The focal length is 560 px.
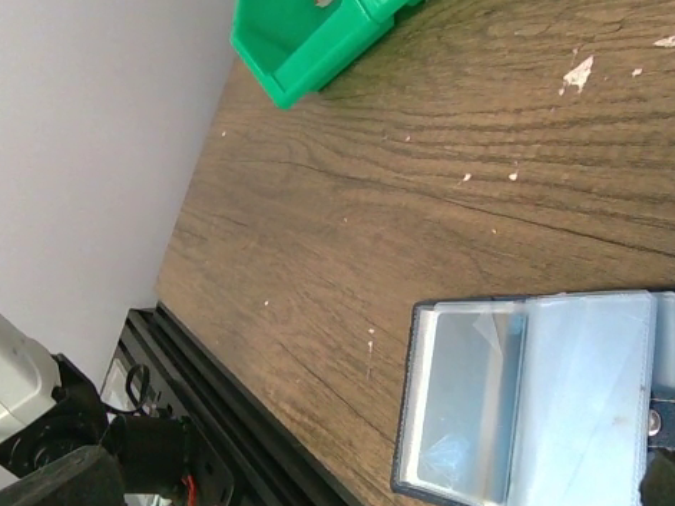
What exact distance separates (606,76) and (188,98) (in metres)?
0.581

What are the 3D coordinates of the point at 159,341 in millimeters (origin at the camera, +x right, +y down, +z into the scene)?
(-203, 102, 649)

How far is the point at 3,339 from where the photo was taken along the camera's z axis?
38.3cm

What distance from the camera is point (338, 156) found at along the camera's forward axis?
437 mm

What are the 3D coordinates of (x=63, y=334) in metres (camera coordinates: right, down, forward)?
(-0.346, 0.104, 0.723)

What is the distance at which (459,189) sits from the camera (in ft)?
1.052

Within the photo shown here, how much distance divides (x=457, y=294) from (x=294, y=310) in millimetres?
161

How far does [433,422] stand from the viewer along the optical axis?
27.9 cm

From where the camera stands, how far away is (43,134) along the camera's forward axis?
2.174 feet

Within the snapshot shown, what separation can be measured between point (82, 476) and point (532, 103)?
0.278 m

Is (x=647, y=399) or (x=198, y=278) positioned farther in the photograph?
(x=198, y=278)

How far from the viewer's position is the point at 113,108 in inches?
27.34

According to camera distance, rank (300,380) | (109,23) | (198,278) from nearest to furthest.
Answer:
(300,380) < (198,278) < (109,23)

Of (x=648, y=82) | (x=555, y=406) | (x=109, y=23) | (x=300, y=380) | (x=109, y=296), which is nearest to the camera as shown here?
(x=555, y=406)

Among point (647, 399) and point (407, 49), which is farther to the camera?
point (407, 49)

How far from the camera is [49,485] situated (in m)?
0.077

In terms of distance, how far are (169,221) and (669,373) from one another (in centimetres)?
66.8

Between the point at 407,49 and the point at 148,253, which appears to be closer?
the point at 407,49

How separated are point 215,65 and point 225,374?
0.434 meters

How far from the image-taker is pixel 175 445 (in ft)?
1.511

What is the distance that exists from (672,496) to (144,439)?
0.434 meters

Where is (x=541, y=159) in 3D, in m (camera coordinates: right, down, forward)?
(0.103, -0.047, 0.280)

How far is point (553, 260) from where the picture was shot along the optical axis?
0.843 ft
